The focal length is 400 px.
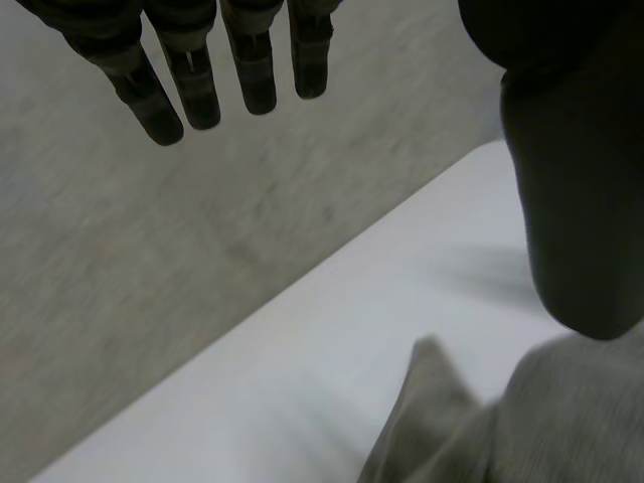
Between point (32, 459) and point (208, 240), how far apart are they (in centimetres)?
38.9

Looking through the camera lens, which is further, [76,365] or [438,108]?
[438,108]

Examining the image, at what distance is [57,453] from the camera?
0.563 metres

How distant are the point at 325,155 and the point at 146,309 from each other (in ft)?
1.315

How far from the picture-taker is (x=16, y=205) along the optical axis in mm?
510

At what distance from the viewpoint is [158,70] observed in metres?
0.573

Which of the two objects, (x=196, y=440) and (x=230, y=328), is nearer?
(x=196, y=440)

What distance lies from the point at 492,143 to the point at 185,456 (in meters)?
0.858

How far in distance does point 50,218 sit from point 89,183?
0.222ft

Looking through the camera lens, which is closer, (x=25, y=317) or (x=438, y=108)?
(x=25, y=317)

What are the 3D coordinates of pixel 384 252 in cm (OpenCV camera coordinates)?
(10.7, 1.2, 68.3)

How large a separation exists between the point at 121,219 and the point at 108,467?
32.7cm

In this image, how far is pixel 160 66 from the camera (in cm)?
57.4

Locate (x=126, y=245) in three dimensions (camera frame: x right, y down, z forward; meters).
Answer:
(-0.290, 0.000, 0.579)

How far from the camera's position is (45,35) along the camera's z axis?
506 mm

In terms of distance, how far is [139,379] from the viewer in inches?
23.91

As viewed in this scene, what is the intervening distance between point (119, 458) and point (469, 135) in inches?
35.09

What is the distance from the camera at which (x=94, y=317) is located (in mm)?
568

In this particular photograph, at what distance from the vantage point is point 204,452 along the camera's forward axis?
0.436 m

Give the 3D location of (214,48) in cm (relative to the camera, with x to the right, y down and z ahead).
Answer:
(-16.8, -30.5, 61.0)

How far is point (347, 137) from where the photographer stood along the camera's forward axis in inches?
29.37
